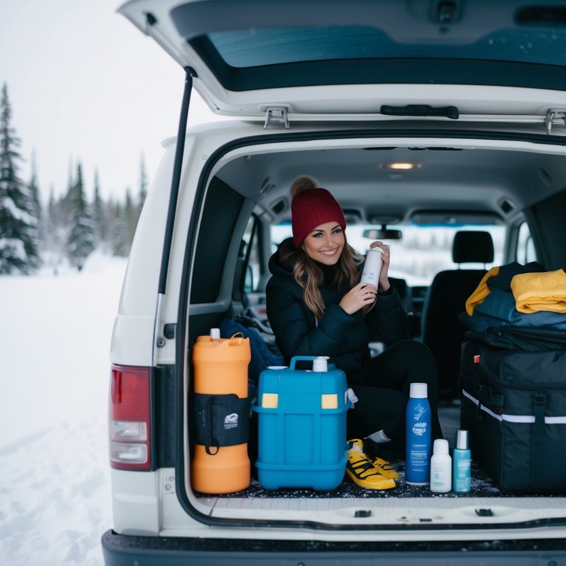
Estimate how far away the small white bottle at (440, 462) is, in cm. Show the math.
Edges: (441, 439), (440, 493)
True size parallel to the image plane ≈ 21.3 cm
Size in the image = √((441 − 440)² + (493 − 439)²) = 54 px
Focal length ≈ 590 px
Distance = focal length × true size / size in the image = 590 × 21.3 / 54 = 232.7 cm
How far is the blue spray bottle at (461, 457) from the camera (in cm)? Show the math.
Edges: (461, 429), (461, 493)
True size parallel to the image plane ≈ 25.1 cm
Size in the image = 493 − 429 = 64 px
Distance = focal length × true size / size in the image = 590 × 25.1 / 64 = 231.4 cm
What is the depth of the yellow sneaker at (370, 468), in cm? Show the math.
Edges: (348, 445), (396, 485)
True size parallel to the image plane ≈ 26.0 cm
Size in the image = √((396 − 348)² + (485 − 445)²) = 62 px
Distance = focal length × true size / size in the image = 590 × 26.0 / 62 = 247.4 cm
